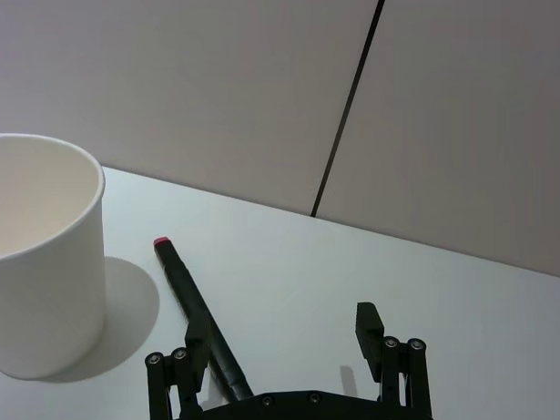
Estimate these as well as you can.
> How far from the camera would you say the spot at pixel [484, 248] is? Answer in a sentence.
The camera is separated from the spot at pixel [484, 248] by 0.341 m.
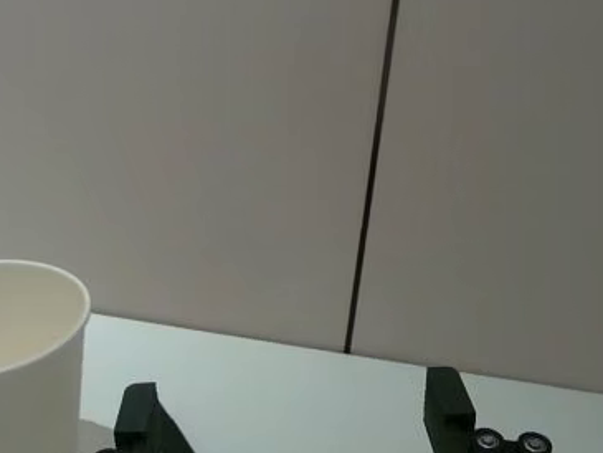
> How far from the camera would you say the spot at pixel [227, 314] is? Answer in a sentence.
The camera is separated from the spot at pixel [227, 314] by 0.457 m.
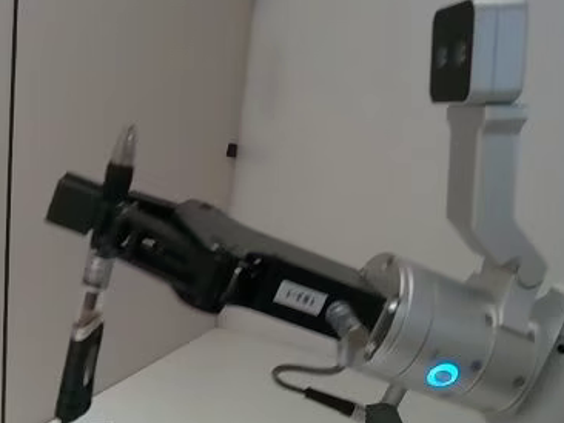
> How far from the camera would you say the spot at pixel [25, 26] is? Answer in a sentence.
The camera is separated from the spot at pixel [25, 26] by 0.446 m.
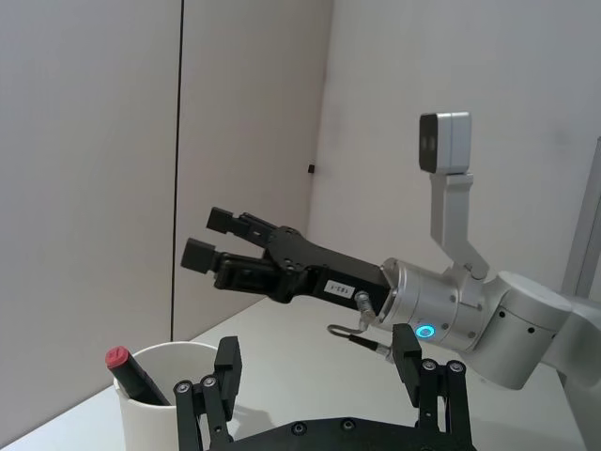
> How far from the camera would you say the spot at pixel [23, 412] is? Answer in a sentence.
The camera is separated from the spot at pixel [23, 412] by 0.338 m.
